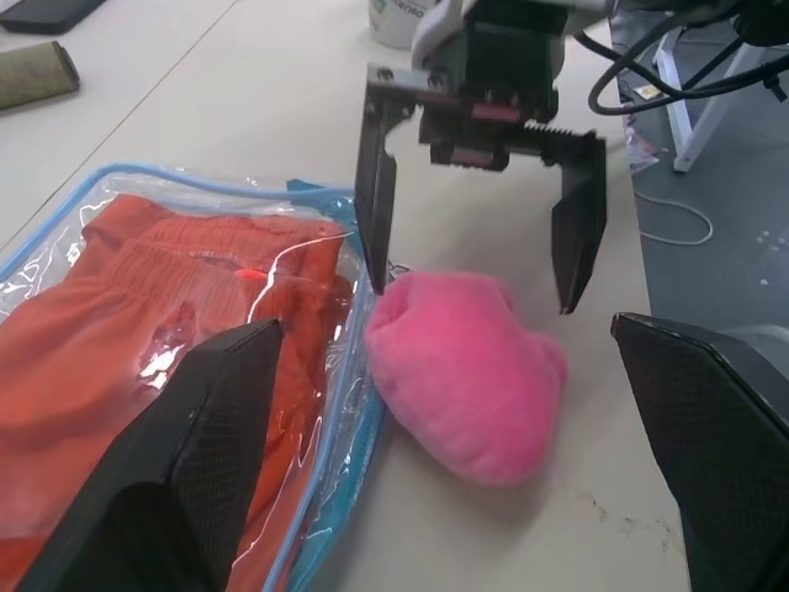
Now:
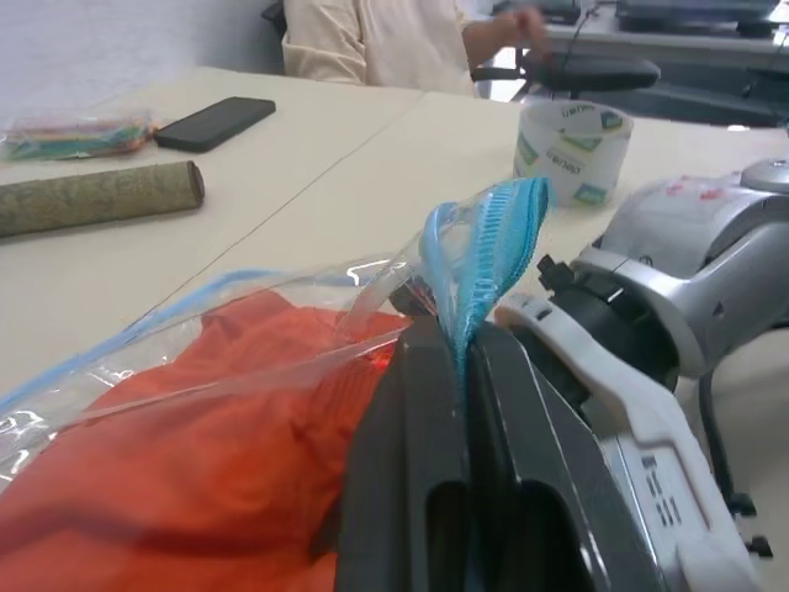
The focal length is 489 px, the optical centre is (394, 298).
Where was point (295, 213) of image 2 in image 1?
[178, 83]
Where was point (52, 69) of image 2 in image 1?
out of view
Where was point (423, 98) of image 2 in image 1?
out of view
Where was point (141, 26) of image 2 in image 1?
out of view
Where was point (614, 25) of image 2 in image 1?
out of view
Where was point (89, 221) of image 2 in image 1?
out of view
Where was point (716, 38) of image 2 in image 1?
out of view
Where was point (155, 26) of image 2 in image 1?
out of view
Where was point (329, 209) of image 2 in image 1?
[211, 73]
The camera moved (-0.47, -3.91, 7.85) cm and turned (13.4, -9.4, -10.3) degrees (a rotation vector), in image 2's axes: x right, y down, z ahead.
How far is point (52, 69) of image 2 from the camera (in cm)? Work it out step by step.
Match in image 1: out of view, so can't triangulate
Depth ≈ 59.0 cm
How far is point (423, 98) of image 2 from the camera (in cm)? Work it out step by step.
Match in image 1: out of view, so can't triangulate
Depth ≈ 70.2 cm
